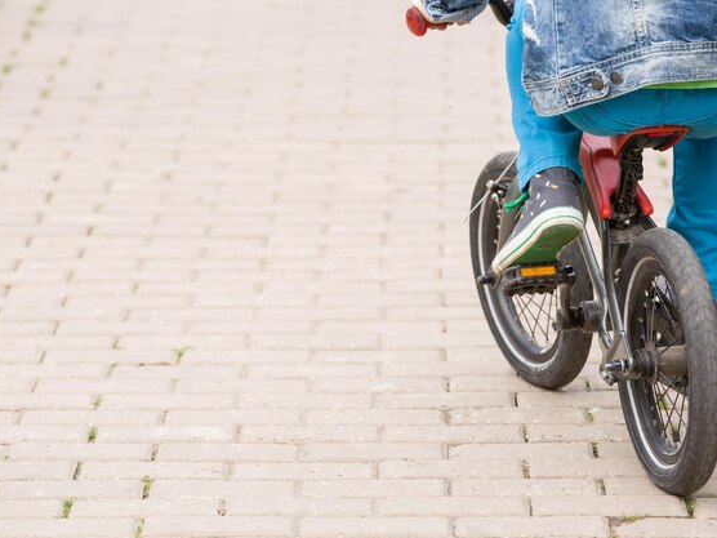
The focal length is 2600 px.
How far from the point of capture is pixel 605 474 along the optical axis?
303 inches

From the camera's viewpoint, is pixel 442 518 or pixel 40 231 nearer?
pixel 442 518

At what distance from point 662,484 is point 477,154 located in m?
5.73

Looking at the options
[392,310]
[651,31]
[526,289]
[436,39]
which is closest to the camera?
[651,31]

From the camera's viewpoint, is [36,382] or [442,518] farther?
[36,382]

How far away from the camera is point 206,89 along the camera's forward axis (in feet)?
47.7

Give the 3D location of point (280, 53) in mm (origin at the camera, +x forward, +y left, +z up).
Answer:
(15583, 467, 1289)

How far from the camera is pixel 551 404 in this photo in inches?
338

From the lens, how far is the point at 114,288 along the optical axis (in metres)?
10.4

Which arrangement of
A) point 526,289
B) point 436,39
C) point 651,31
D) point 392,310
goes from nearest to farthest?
1. point 651,31
2. point 526,289
3. point 392,310
4. point 436,39

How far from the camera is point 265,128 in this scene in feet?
44.5

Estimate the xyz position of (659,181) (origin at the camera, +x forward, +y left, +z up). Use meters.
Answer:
(12.37, -1.43, 0.42)

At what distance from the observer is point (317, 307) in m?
10.1

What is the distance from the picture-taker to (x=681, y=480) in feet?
23.2

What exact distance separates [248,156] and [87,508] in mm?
5664

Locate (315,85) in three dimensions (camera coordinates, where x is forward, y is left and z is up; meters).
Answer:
(14.63, 0.24, 1.03)

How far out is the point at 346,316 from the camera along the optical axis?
32.5ft

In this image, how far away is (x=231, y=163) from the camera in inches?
503

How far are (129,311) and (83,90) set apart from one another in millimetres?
4771

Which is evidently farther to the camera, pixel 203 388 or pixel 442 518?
pixel 203 388

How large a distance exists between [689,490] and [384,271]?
3656 millimetres

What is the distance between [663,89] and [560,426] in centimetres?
192

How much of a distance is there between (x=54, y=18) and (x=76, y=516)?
9.94 meters
